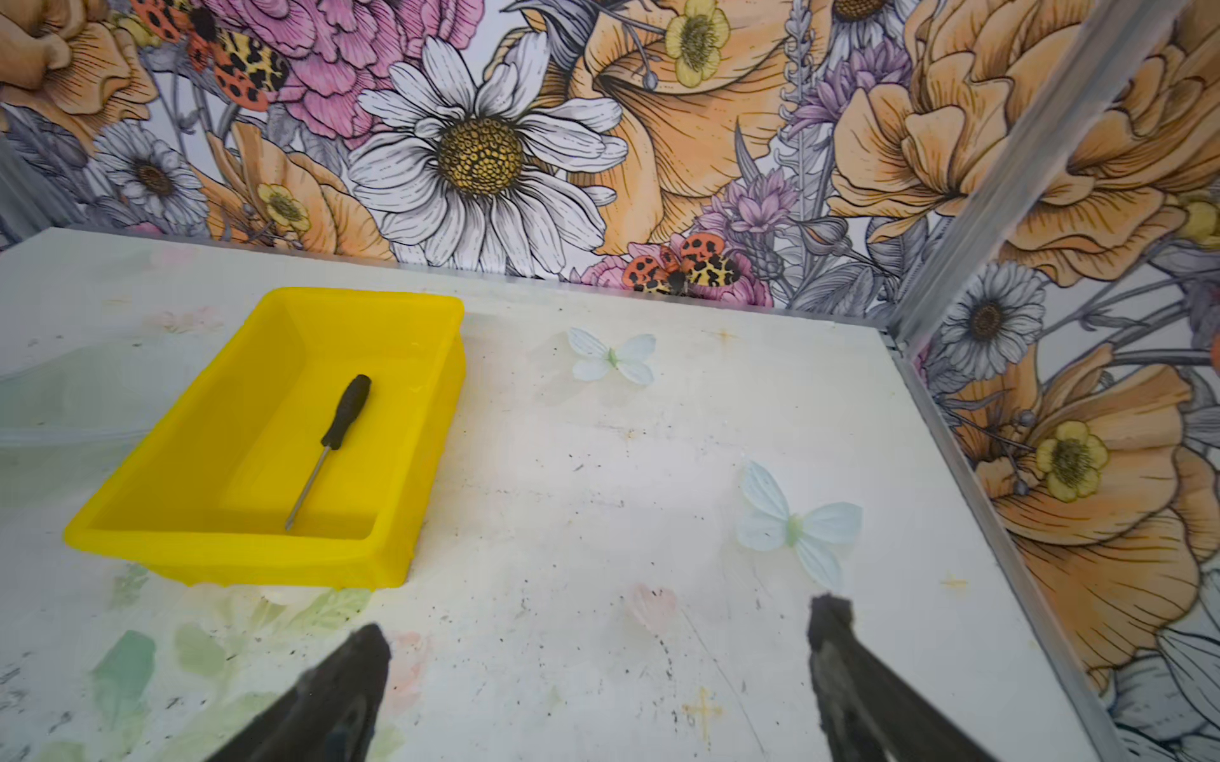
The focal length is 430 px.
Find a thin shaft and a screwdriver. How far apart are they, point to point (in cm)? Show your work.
Thin shaft: pixel (328, 446), depth ≈ 36.6 cm
Screwdriver: pixel (353, 398), depth ≈ 39.2 cm
Difference across the image ≈ 3.9 cm
Depth difference = 39.2 - 36.6 = 2.6 cm
Distance = sqrt(difference across the image^2 + depth difference^2) = sqrt(3.9^2 + 2.6^2) = 4.7 cm
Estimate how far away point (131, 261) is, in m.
0.545
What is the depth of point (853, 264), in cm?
53.8
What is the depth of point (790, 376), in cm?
47.8
